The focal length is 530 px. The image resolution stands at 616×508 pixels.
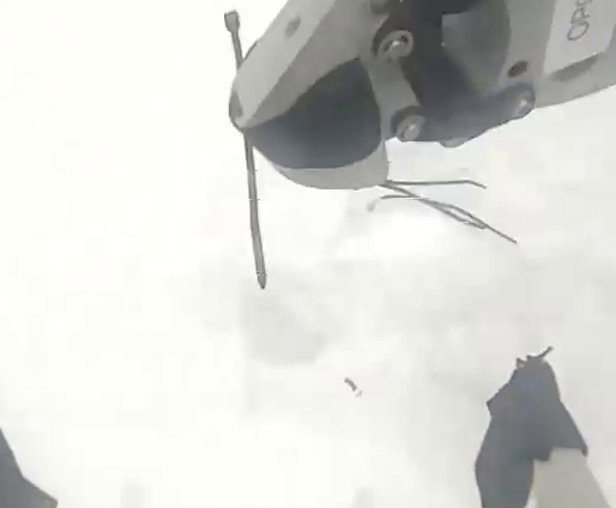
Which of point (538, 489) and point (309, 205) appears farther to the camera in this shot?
point (309, 205)

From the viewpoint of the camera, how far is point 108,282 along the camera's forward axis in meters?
0.309

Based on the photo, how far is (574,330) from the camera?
1.056 ft

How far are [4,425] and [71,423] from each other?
0.120ft

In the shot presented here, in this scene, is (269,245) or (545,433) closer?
(545,433)

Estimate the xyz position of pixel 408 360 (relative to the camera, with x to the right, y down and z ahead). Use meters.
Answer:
(0.055, 0.063, 0.304)

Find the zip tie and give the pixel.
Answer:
(252, 191)

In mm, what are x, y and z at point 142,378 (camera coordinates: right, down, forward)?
(-94, 71, 283)

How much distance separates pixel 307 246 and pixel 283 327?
0.180ft

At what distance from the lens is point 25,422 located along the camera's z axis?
264mm

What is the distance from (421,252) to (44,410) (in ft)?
0.778

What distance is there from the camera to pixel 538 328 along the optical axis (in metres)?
0.320

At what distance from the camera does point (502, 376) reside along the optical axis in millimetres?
305

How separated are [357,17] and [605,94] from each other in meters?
0.319

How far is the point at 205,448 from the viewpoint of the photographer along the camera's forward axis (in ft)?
0.878

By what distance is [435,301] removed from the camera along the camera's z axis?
0.323 m

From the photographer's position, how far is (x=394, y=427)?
0.934 ft
